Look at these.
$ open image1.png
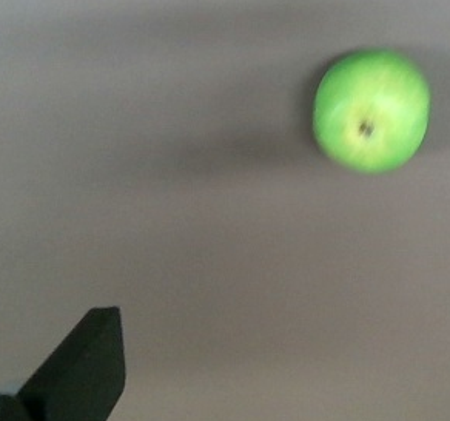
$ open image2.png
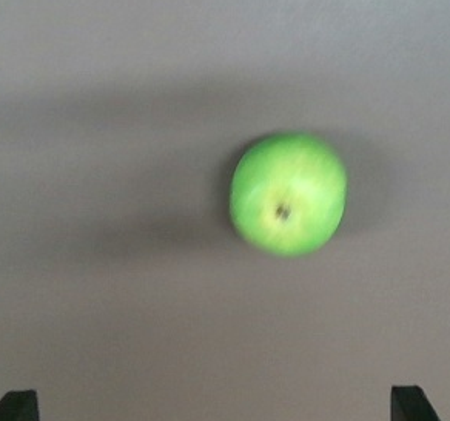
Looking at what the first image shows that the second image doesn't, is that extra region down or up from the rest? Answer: down
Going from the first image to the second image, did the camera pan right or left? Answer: right
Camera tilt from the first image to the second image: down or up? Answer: up
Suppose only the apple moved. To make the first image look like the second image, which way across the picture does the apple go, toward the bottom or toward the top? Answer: toward the bottom
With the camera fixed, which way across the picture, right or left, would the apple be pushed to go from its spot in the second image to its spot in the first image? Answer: right
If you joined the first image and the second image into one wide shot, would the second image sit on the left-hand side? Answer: no
